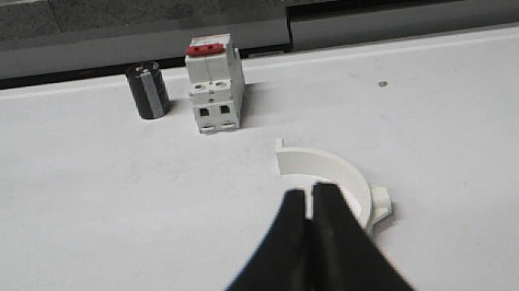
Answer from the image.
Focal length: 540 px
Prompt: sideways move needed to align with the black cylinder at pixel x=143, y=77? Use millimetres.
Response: 148 to the left

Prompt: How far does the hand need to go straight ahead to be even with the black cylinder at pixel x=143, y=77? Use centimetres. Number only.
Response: 34.4

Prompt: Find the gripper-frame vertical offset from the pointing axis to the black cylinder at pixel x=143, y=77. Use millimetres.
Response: 91 down

